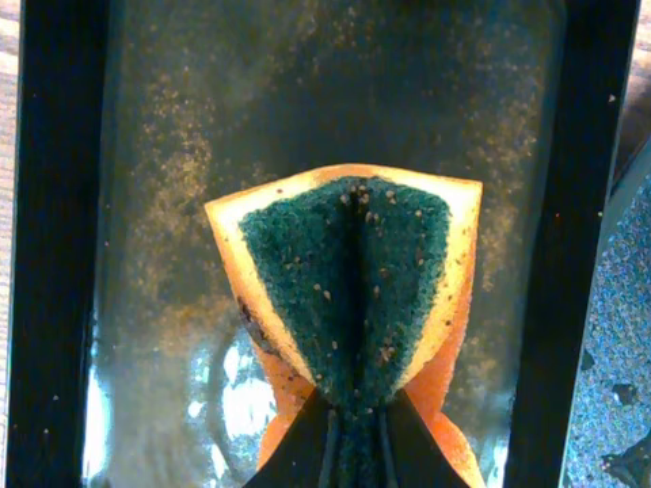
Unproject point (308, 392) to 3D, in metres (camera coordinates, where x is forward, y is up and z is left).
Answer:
(0.085, -0.029, 0.003)

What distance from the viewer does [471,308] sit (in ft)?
0.584

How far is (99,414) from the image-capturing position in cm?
18.7

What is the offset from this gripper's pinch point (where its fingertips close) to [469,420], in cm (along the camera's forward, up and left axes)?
(8.8, -4.1, -5.6)

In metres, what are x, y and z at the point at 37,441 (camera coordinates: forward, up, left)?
(0.159, -0.069, 0.100)

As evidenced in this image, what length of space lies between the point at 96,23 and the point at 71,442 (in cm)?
15.9

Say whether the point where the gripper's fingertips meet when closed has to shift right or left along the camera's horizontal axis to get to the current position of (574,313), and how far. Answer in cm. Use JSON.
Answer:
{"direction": "right", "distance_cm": 8.0}

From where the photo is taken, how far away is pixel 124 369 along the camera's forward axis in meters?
0.185

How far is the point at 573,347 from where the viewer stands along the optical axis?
144mm

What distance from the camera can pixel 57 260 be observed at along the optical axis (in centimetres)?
15.9

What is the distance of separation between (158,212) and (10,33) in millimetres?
90

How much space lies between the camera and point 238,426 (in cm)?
18.6

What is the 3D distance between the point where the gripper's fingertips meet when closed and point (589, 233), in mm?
102

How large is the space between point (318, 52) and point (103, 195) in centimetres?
10.1

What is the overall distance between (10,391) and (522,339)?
0.605 ft

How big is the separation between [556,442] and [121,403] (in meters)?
0.170

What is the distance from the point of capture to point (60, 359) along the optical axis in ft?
0.545

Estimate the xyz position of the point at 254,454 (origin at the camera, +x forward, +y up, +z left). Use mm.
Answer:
(187, -89, 30)

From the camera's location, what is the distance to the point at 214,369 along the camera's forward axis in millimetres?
184

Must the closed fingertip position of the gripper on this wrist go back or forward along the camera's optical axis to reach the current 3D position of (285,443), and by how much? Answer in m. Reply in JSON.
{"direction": "back", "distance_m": 0.030}

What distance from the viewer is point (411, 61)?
170 mm

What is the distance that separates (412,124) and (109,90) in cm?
11.8
